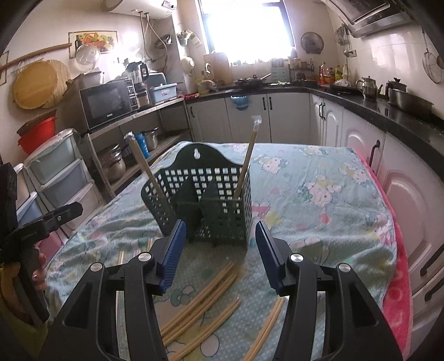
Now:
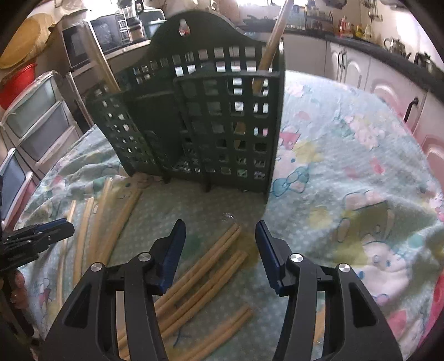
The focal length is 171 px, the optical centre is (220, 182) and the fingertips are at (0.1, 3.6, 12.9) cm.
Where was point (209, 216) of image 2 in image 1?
[217, 259]
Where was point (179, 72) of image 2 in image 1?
[195, 179]
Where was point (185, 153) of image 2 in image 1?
[202, 226]
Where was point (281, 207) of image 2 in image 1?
[254, 252]
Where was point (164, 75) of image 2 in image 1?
[187, 181]
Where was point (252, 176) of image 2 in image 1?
[237, 238]
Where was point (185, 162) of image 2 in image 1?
[200, 230]
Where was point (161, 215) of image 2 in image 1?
[190, 260]
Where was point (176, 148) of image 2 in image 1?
[196, 222]
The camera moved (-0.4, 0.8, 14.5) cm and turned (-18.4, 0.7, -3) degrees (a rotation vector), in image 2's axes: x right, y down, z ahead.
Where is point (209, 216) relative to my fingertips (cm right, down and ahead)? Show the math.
Same point in image 1: (217, 259)
Lens distortion: too large to triangulate
Depth ≈ 14.4 cm
Right of the camera = (x - centre x) * depth / focal length = (209 - 220) * 14.4 / 171 = -0.9 cm
Down from the camera = (y - centre y) * depth / focal length = (216 - 182) * 14.4 / 171 = 2.9 cm
Offset = (right, down, depth) - fingertips = (-0.9, 2.9, 14.4) - (0.1, 3.6, 12.9) = (-1.0, -0.7, 1.5) cm
Would the fingertips close on that exact spot? no
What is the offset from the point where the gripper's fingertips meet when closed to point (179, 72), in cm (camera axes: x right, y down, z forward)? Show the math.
Same point in image 1: (195, 179)
Lens distortion: too large to triangulate
Depth ≈ 14.6 cm
Right of the camera ≈ -4.2 cm
Down from the camera ≈ -11.5 cm
Offset = (right, down, depth) - fingertips = (-4.2, -11.5, 14.6) - (0.1, 3.6, 12.9) = (-4.3, -15.1, 1.7) cm
Would the fingertips close on that exact spot? no
